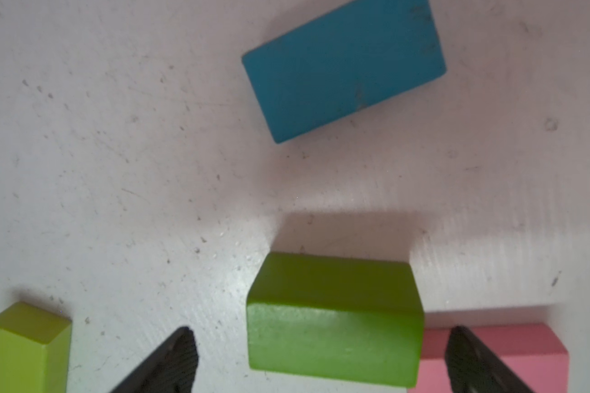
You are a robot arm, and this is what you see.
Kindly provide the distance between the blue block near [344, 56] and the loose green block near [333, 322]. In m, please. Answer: 0.084 m
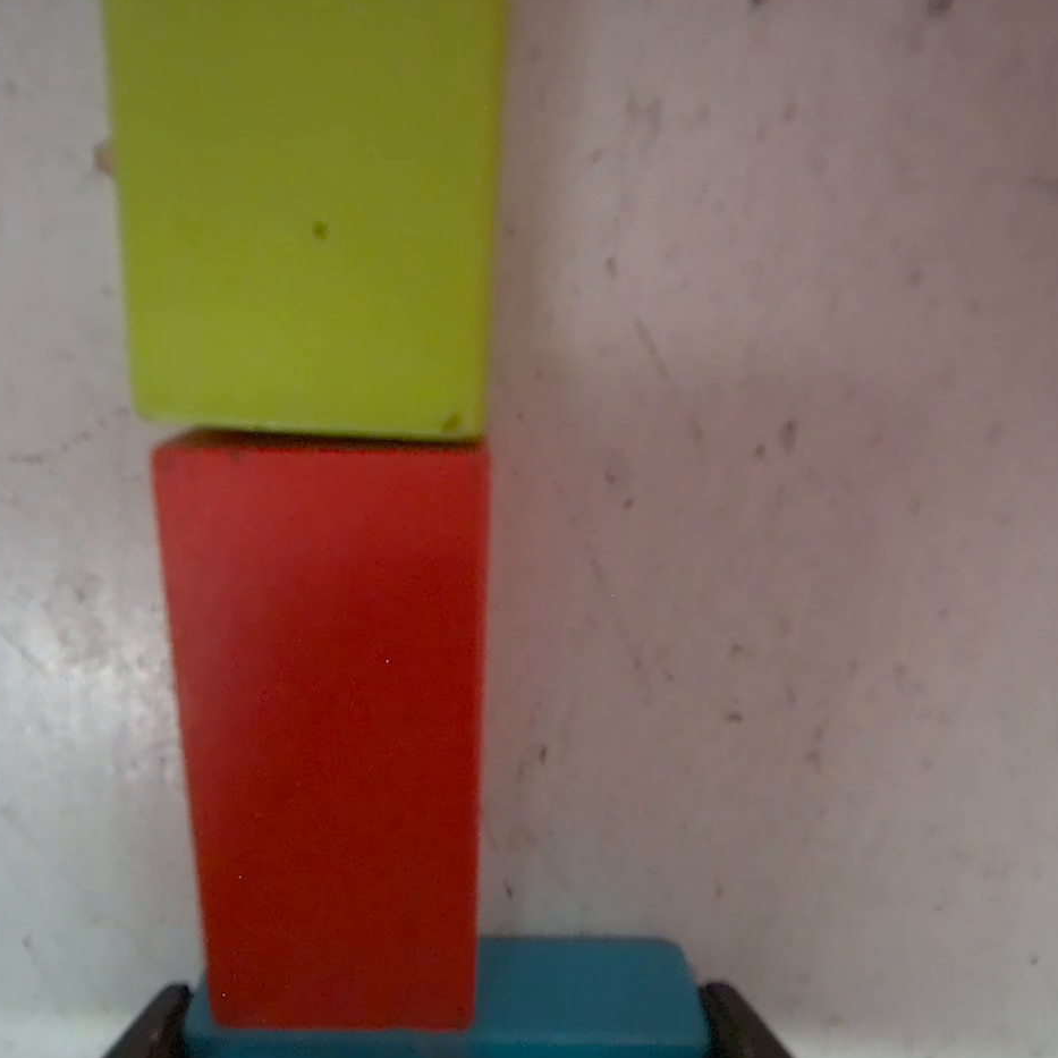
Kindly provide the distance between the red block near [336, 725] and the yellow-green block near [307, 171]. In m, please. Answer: 0.046 m
